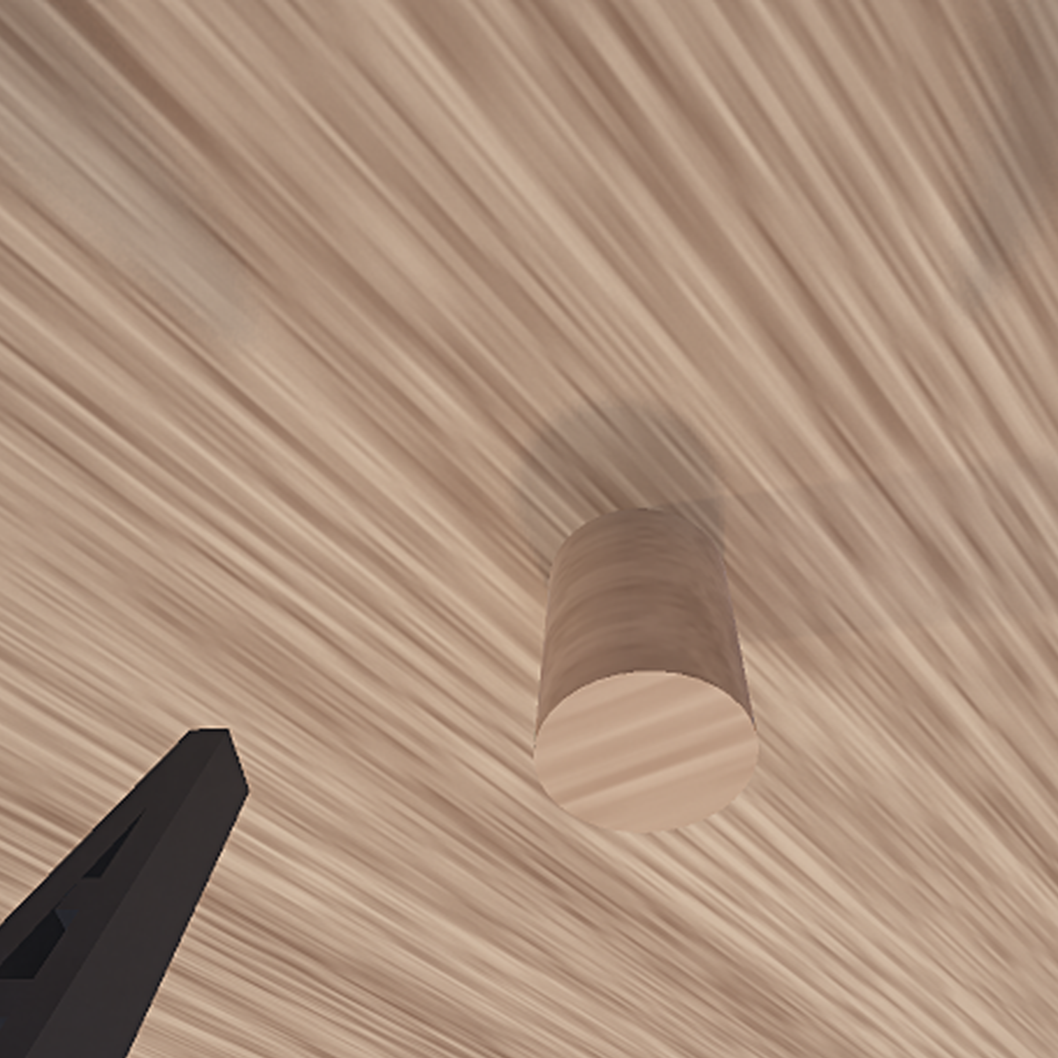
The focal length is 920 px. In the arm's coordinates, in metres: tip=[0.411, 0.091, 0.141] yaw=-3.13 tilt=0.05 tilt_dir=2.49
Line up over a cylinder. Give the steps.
Cylinder: pixel (641, 676)
Going straight down, the gripper lands at: (642, 480)
Gap right in the picture ≈ -0.001 m
Gap up in the picture ≈ -0.007 m
Picture right, in the arm's axes = (cos(yaw), sin(yaw)) = (cos(-3.13), sin(-3.13)) = (-1.000, -0.012)
Picture up, in the arm's axes = (-sin(yaw), cos(yaw)) = (0.012, -1.000)
Move = gap right × picture right + gap up × picture up = -0.001 × (-1.000, -0.012) + (-0.007) × (0.012, -1.000) = (0.001, 0.007) m
Goal = tip + move = (0.411, 0.091) + (0.001, 0.007) = (0.412, 0.098) m
Length of the move = √(0.001² + 0.007²) = 0.007 m
Lined up to begin with (within 0.02 m)? 0.007 < 0.02, so yes
